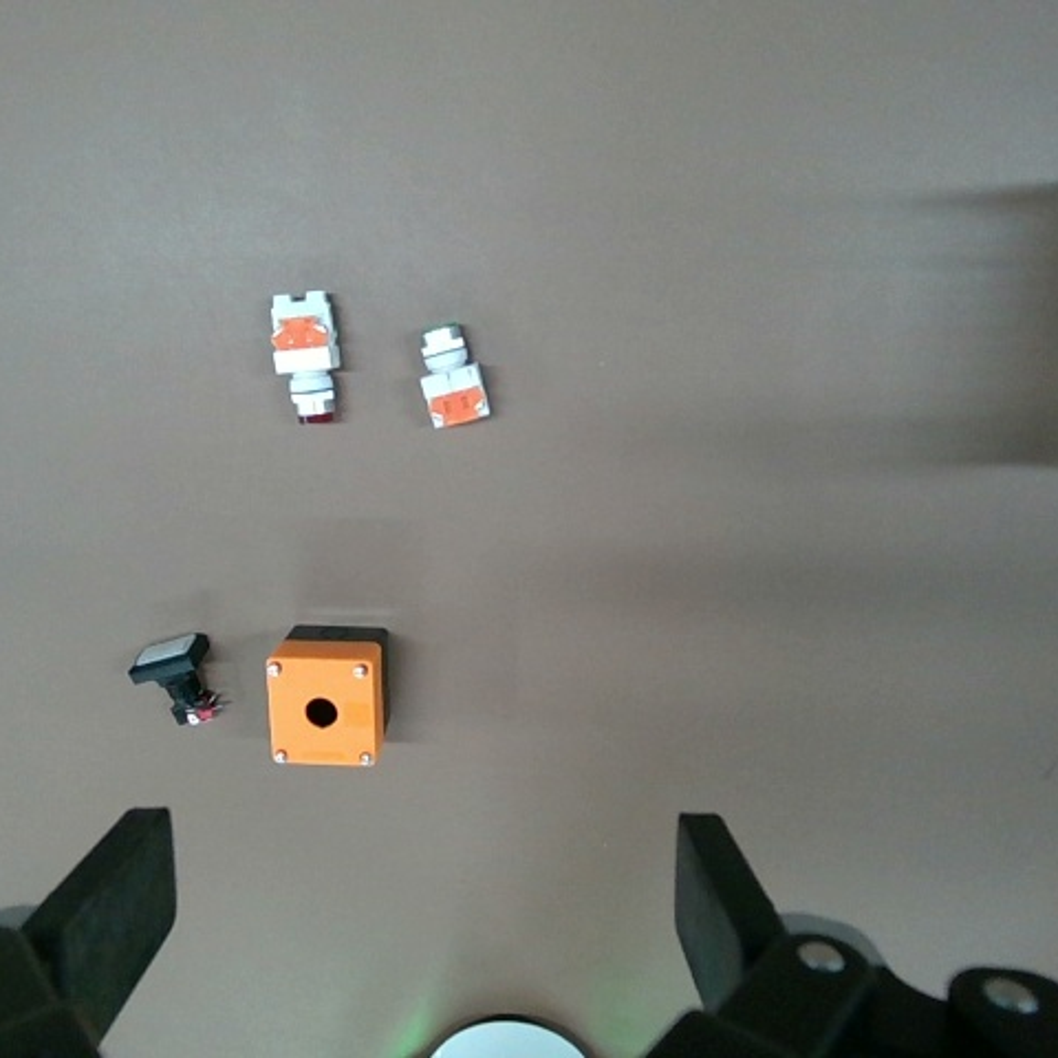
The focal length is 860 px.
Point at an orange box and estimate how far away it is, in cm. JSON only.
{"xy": [327, 677], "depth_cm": 56.4}
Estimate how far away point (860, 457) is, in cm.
56.7
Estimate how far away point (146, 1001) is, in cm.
71.6
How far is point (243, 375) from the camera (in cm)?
57.8
